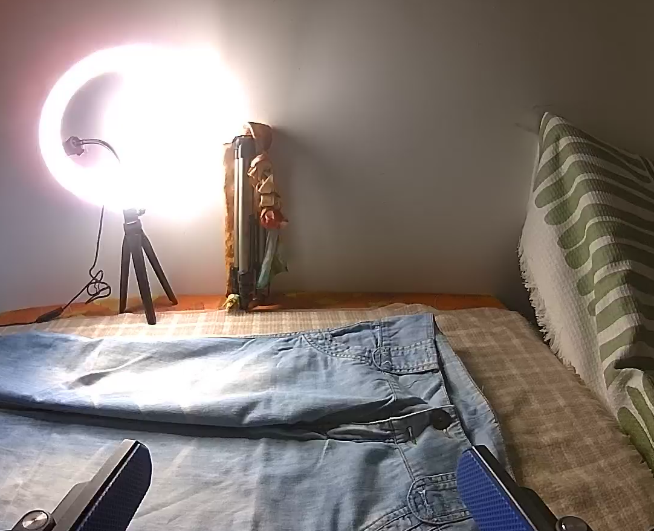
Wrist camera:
Input: Find the depth of pixel (255, 487).
(1) 49.4 centimeters
(2) 28.9 centimeters
Output: 2
Input: how far apart pixel (470, 267) and the jeans at (237, 460)
(1) 31.6 centimeters
(2) 8.9 centimeters
(3) 59.5 centimeters
(4) 16.8 centimeters
Output: 3
Input: What is the true 3D distance from pixel (102, 255) to pixel (450, 105)?
(1) 49.9 centimeters
(2) 71.0 centimeters
Output: 2
Input: Does the camera see the jeans at (237, 460) from a shorter distance than pixel (102, 255)?
(1) Yes
(2) No
Output: 1
